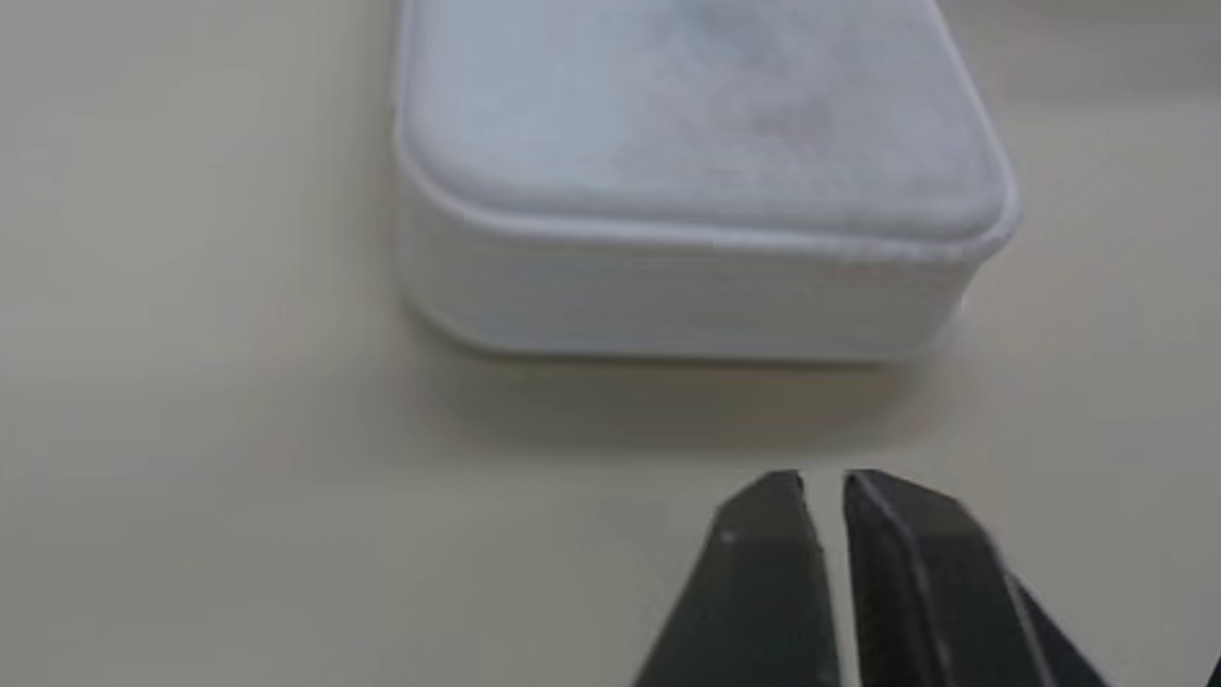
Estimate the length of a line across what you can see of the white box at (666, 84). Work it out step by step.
Physical size ≈ 7.7 cm
Edges: (395, 84), (970, 84)
Size in the image = 970 − 395 = 575 px
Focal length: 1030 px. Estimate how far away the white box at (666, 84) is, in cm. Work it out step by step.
Depth = focal length × physical size ÷ size in the image = 1030 × 7.7 ÷ 575 = 13.8 cm
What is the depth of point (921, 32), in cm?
14.8
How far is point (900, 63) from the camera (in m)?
0.142
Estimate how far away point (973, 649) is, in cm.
6.7
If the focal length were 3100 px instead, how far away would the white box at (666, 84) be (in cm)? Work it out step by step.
Depth = focal length × physical size ÷ size in the image = 3100 × 7.7 ÷ 575 = 41.5 cm
